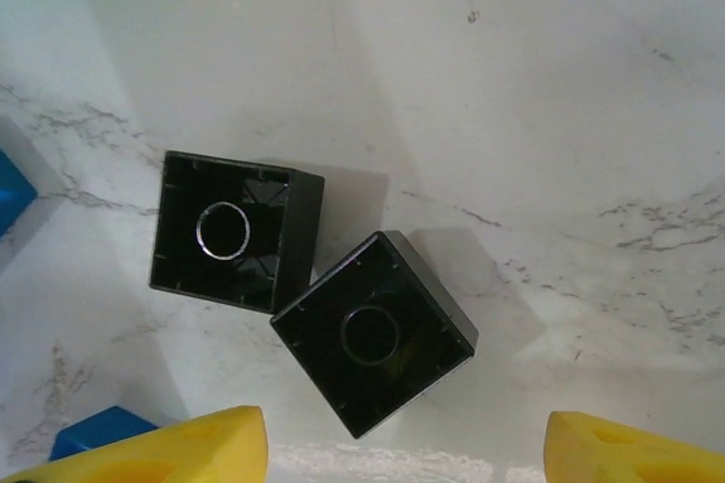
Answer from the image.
Question: Would the hand remain short of the blue lego at (x=114, y=425) following a 4 cm forward move along its axis?
1: No 2: Yes
Answer: 1

Question: Does reaching the blue lego at (x=114, y=425) mean moving the hand left or right?
1: left 2: right
Answer: 1

